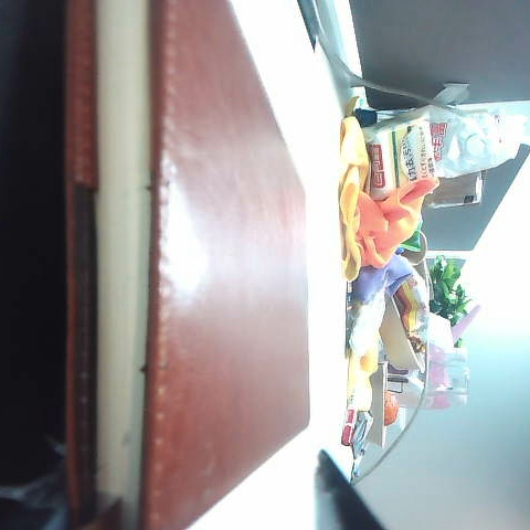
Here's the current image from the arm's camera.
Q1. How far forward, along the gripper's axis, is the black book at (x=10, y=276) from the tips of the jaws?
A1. About 2.6 centimetres along the axis.

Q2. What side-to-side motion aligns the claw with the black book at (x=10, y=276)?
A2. From here, 4.1 centimetres left.

